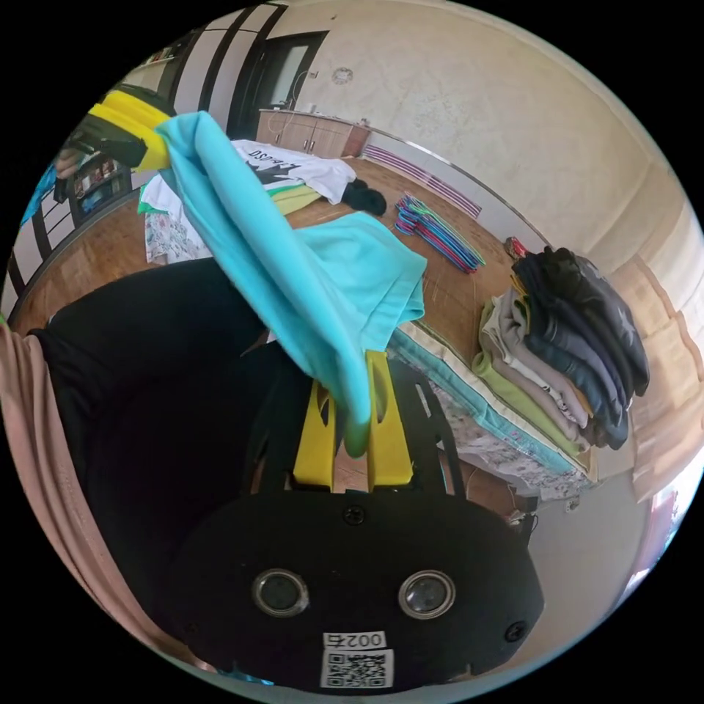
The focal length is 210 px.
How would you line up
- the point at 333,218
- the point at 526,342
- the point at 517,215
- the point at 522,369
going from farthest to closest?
the point at 517,215 → the point at 333,218 → the point at 522,369 → the point at 526,342

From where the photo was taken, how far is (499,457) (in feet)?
2.121

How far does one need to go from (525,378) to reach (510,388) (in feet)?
0.163

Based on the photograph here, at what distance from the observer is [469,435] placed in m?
0.582

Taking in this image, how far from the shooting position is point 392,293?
436mm

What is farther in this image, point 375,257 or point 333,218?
point 333,218

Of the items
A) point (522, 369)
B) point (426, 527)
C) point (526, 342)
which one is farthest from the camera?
point (522, 369)

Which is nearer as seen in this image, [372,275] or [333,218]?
[372,275]

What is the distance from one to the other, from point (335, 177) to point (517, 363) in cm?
87.9

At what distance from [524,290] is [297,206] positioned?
0.712 m

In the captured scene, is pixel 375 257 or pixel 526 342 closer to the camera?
pixel 526 342

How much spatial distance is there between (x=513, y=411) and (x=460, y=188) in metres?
2.294

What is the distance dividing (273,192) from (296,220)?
12.0cm

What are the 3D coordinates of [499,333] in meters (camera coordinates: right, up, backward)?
(0.387, 0.061, -0.469)

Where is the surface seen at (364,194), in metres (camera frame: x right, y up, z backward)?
(0.038, 0.636, -0.668)

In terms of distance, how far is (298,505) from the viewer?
0.150ft

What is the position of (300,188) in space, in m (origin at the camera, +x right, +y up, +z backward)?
(-0.186, 0.569, -0.548)

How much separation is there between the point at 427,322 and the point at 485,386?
22.7 cm

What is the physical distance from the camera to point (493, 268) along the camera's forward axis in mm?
1015

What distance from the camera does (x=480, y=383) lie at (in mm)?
468

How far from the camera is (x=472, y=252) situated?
0.680 meters

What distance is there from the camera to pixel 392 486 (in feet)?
0.193

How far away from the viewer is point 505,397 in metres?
0.470
